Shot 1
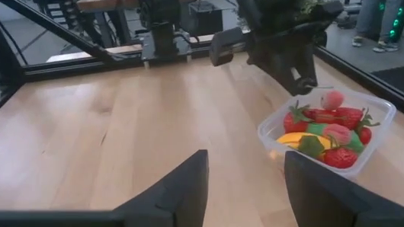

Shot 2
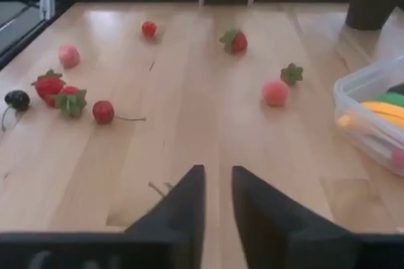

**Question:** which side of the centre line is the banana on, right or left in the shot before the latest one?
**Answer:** Right

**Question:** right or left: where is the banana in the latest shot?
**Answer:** Right

